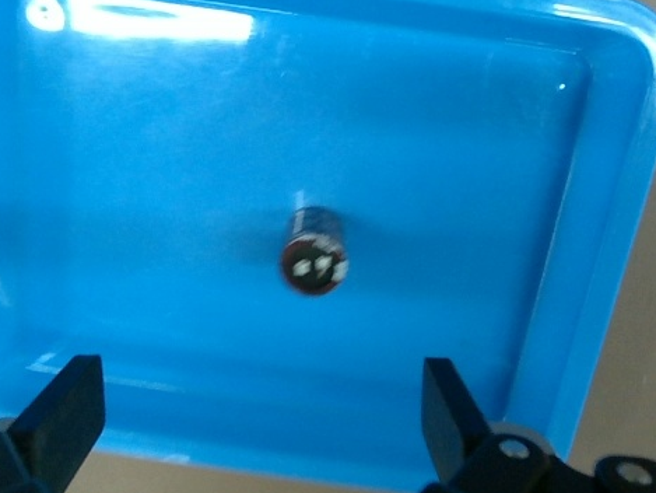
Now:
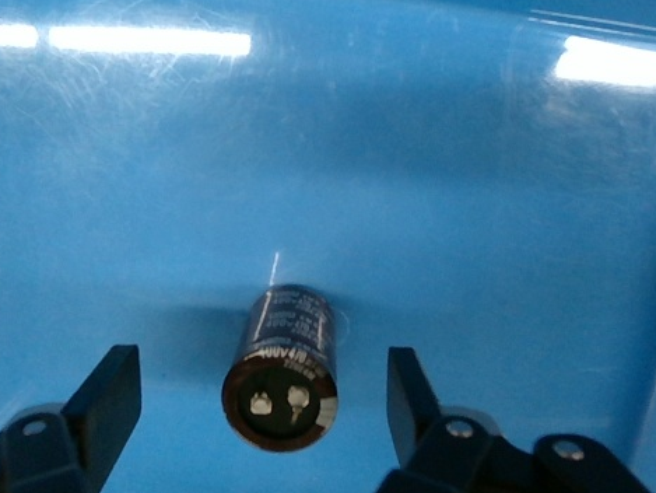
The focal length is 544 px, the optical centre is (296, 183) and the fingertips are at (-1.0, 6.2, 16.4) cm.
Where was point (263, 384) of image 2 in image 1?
[302, 256]
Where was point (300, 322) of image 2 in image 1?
[322, 223]
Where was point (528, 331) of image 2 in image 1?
[465, 233]
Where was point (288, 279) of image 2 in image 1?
[312, 203]
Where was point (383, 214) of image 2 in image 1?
[374, 158]
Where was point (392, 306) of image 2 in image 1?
[379, 218]
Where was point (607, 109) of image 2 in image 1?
[511, 92]
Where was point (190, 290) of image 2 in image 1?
[248, 212]
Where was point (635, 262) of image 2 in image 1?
[530, 188]
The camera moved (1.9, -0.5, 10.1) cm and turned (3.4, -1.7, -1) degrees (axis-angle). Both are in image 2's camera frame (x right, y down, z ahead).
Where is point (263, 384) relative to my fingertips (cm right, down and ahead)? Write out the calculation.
In image 1: (302, 256)
Lens distortion: small
With the camera's turn undone = (302, 256) rotated by (-3.4, 1.7, 1) degrees = (317, 289)
Parallax in y = 289 - 384 = -95 px
Pixels from centre = 289 - 183 = 106 px
Depth = (focal length · move down - pixels from centre · move ahead) / parallax = (544 · (-0.5) - 106 · 10.1) / (-95) = (-272 - 1070.6) / (-95) = -1342.6 / (-95) = 14.1 cm
Right of the camera = (x - centre x) · depth / focal length = (263 - 296) · 14.1 / 544 = -0.9 cm
Down from the camera = (y - centre y) · depth / focal length = (384 - 183) · 14.1 / 544 = 5.2 cm
From the fingertips = (right, down, depth) - fingertips = (-0.9, 5.2, 14.1) - (-1.0, 6.2, 16.4) = (0.1, -1.0, -2.3) cm
Would closing now pinch that exact spot? maybe
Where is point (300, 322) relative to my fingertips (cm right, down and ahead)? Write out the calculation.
In image 1: (322, 223)
Lens distortion: small
With the camera's turn undone = (322, 223) rotated by (-3.4, 1.7, 1) degrees = (337, 256)
Parallax in y = 256 - 322 = -66 px
Pixels from centre = 256 - 183 = 73 px
Depth = (focal length · move down - pixels from centre · move ahead) / parallax = (544 · (-0.5) - 73 · 10.1) / (-66) = (-272 - 737.3) / (-66) = -1009.3 / (-66) = 15.3 cm
Right of the camera = (x - centre x) · depth / focal length = (300 - 296) · 15.3 / 544 = 0.1 cm
Down from the camera = (y - centre y) · depth / focal length = (322 - 183) · 15.3 / 544 = 3.9 cm
From the fingertips = (right, down, depth) - fingertips = (0.1, 3.9, 15.3) - (-1.0, 6.2, 16.4) = (1.1, -2.3, -1.1) cm
Would closing now pinch that exact spot? no
